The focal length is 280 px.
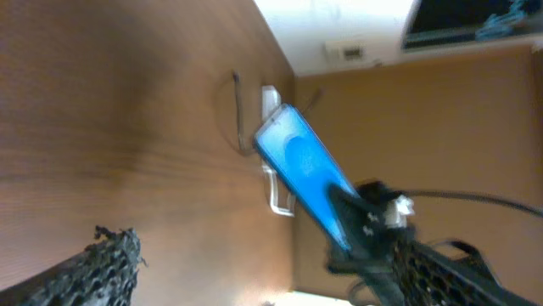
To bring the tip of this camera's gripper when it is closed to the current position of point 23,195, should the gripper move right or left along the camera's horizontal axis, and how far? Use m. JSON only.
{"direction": "left", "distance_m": 0.170}

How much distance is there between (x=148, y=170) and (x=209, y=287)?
0.222m

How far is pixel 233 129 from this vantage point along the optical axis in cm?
51.9

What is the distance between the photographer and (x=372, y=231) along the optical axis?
0.301 meters

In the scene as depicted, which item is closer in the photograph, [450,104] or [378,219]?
[378,219]

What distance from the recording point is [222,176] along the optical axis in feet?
1.543

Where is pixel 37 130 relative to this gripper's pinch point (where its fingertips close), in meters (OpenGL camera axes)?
(-0.169, 0.050, -0.102)

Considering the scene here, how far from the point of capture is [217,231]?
0.445 m

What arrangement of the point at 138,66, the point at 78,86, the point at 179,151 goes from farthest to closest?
the point at 179,151 > the point at 138,66 > the point at 78,86

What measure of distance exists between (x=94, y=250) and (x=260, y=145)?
206 millimetres

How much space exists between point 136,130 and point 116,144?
1.17 inches

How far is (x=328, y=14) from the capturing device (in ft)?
2.293

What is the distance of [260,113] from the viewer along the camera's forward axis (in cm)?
66.2

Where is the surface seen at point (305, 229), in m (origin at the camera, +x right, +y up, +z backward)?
(0.124, -0.283, -1.034)

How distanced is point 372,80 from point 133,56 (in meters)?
0.903

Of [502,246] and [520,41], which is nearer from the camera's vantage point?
[502,246]

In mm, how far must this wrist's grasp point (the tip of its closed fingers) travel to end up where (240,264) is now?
469

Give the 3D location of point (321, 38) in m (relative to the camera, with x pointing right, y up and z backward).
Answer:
(0.149, 0.343, -0.821)

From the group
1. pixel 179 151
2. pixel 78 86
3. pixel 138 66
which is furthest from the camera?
pixel 179 151

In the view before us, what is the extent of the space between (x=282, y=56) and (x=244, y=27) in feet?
1.096

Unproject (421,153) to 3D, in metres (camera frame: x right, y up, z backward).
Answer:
(0.504, 0.000, -0.926)

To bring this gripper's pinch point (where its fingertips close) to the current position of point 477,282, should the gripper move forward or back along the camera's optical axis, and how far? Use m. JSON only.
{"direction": "back", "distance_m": 0.025}

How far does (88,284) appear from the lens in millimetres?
74

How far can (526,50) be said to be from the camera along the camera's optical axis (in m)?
0.883

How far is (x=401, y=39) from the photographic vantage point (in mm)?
830

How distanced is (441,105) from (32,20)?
104.8 centimetres

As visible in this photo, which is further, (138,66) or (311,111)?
(311,111)
